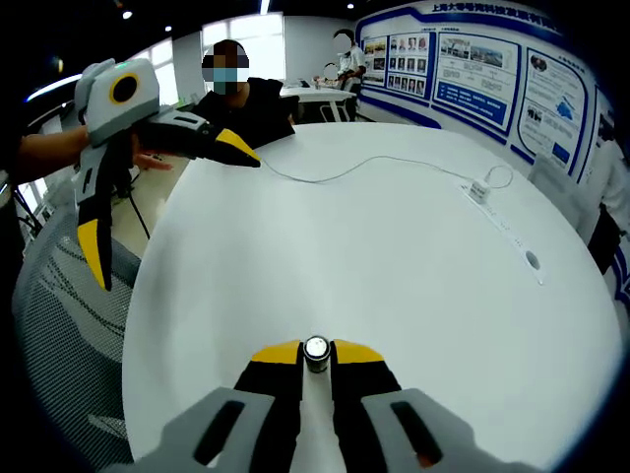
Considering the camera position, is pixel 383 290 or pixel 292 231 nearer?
pixel 383 290

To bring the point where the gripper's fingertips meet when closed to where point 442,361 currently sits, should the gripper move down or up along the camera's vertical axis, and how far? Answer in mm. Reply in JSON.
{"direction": "down", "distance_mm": 43}

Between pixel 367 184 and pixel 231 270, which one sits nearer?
pixel 231 270

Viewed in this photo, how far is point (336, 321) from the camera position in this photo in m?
0.173

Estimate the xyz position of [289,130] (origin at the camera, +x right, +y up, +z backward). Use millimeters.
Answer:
(-83, 326, -533)

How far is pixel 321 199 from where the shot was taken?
0.987 ft

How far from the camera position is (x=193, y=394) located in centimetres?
11.7

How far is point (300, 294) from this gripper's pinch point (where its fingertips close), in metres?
0.072

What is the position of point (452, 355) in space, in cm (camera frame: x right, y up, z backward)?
(12.2, -10.2, -14.1)

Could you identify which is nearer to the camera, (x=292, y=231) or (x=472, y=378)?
(x=472, y=378)

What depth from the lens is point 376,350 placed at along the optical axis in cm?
15.3

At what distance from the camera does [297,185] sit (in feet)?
1.083

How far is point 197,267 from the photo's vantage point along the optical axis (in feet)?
0.701

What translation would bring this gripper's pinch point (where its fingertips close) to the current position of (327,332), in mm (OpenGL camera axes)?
(3, -14, -41)

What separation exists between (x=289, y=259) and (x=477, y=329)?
0.219 metres

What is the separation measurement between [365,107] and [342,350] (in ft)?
15.220

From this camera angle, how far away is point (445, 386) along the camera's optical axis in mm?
121

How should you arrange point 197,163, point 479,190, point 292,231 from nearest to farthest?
point 292,231, point 479,190, point 197,163

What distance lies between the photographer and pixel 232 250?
232 millimetres

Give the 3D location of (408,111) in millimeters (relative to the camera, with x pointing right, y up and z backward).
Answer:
(1357, 1999, -2475)

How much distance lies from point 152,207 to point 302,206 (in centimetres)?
235.0

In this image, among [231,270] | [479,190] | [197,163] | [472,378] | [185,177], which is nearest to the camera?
[472,378]

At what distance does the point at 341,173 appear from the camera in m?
0.359

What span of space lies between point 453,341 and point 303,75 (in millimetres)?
4681

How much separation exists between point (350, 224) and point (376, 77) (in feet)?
13.392

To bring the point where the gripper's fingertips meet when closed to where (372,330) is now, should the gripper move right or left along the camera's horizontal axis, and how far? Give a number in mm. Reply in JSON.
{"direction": "right", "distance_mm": 43}

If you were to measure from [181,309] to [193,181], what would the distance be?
30.1 centimetres
